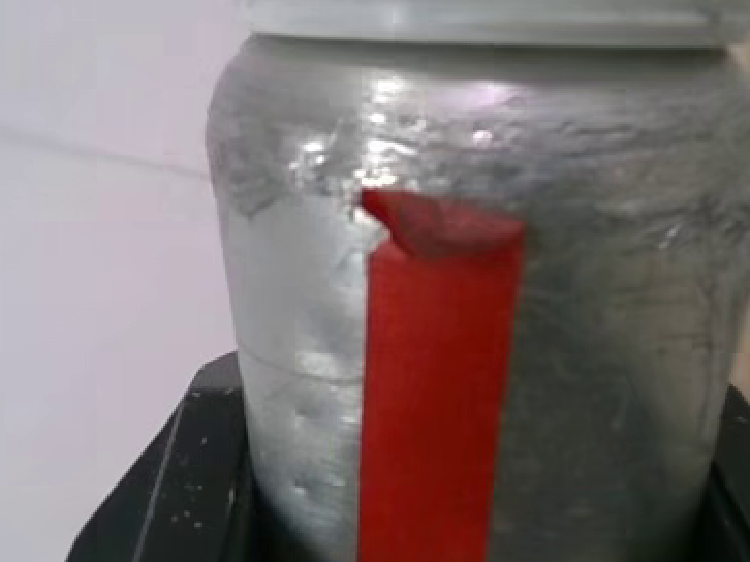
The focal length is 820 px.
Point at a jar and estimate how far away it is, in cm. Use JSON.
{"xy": [484, 339], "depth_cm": 5.6}
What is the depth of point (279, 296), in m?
0.06
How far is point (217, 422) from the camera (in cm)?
7.4
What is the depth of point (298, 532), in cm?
6.6
